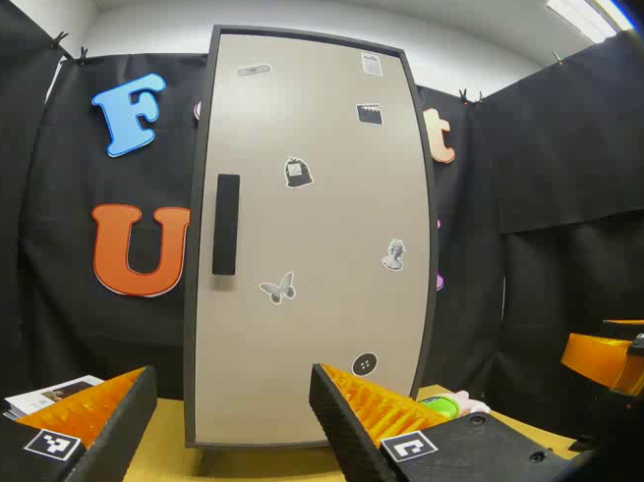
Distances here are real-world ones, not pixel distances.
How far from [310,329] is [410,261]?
0.620ft

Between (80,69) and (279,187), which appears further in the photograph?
(80,69)

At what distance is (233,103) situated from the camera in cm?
41.2

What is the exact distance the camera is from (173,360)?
706mm

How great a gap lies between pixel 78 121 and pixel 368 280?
1.02 metres

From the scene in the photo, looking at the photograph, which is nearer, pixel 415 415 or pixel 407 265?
pixel 415 415

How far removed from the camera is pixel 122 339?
0.68 metres

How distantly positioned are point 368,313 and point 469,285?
80.8cm

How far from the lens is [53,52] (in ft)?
2.12

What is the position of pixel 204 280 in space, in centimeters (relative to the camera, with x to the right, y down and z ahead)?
(-15.0, 5.9, 38.1)

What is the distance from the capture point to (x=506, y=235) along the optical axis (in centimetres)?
106.9

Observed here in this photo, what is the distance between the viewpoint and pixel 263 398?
0.40 metres

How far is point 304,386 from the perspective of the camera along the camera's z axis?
0.42 metres

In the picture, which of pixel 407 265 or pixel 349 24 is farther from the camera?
pixel 349 24

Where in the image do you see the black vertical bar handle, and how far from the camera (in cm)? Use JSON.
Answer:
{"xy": [225, 225], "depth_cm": 38.1}

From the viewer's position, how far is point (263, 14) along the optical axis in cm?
114.6

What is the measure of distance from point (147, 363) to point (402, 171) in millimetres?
797

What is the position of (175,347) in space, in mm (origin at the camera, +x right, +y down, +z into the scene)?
(-366, 323, 713)
